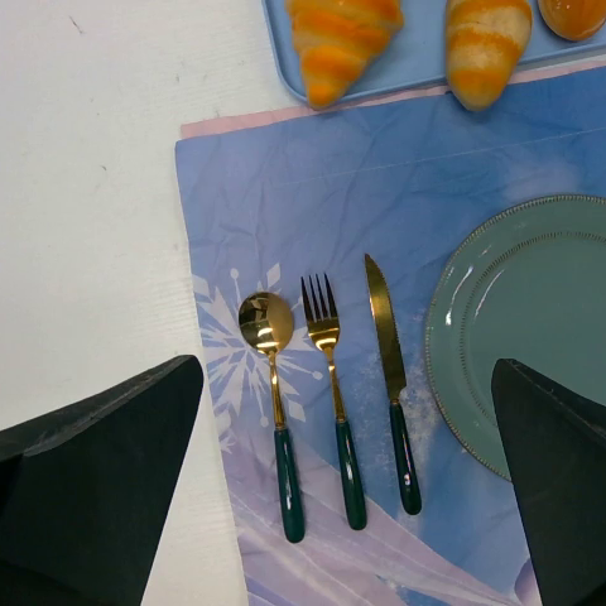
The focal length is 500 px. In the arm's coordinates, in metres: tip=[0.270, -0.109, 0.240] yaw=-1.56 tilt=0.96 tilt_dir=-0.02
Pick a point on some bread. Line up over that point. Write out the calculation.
Bread: pixel (489, 32)
Spot straight below the gripper: (345, 357)
Gap right in the picture: about 0.096 m
Gap up in the picture: about 0.224 m
Picture right, in the arm's axes = (cos(yaw), sin(yaw)) = (cos(-1.56), sin(-1.56)) = (0.011, -1.000)
Picture up, in the arm's axes = (-sin(yaw), cos(yaw)) = (1.000, 0.011)
Move = gap right * picture right + gap up * picture up = 0.096 * (0.011, -1.000) + 0.224 * (1.000, 0.011) = (0.225, -0.094) m
Target = tip + move = (0.270, -0.109) + (0.225, -0.094) = (0.495, -0.203) m
Length of the move = sqrt(0.225^2 + (-0.094)^2) = 0.244 m
Lined up already (within 0.02 m)? 0.244 >= 0.02, so no
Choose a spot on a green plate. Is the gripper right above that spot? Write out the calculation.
Green plate: pixel (576, 287)
Spot straight below the gripper: (345, 357)
Gap right in the picture: about 0.172 m
Gap up in the picture: about 0.053 m
Picture right, in the arm's axes = (cos(yaw), sin(yaw)) = (cos(-1.56), sin(-1.56)) = (0.011, -1.000)
Picture up, in the arm's axes = (-sin(yaw), cos(yaw)) = (1.000, 0.011)
Move = gap right * picture right + gap up * picture up = 0.172 * (0.011, -1.000) + 0.053 * (1.000, 0.011) = (0.055, -0.171) m
Target = tip + move = (0.270, -0.109) + (0.055, -0.171) = (0.325, -0.280) m
Length of the move = sqrt(0.055^2 + (-0.171)^2) = 0.180 m
Lined up (within 0.02 m)? 0.180 >= 0.02, so no
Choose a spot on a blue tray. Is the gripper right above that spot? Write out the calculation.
Blue tray: pixel (413, 59)
Spot straight below the gripper: (345, 357)
Gap right in the picture: about 0.050 m
Gap up in the picture: about 0.228 m
Picture right, in the arm's axes = (cos(yaw), sin(yaw)) = (cos(-1.56), sin(-1.56)) = (0.011, -1.000)
Picture up, in the arm's axes = (-sin(yaw), cos(yaw)) = (1.000, 0.011)
Move = gap right * picture right + gap up * picture up = 0.050 * (0.011, -1.000) + 0.228 * (1.000, 0.011) = (0.229, -0.047) m
Target = tip + move = (0.270, -0.109) + (0.229, -0.047) = (0.499, -0.156) m
Length of the move = sqrt(0.229^2 + (-0.047)^2) = 0.234 m
Lined up (within 0.02 m)? 0.234 >= 0.02, so no
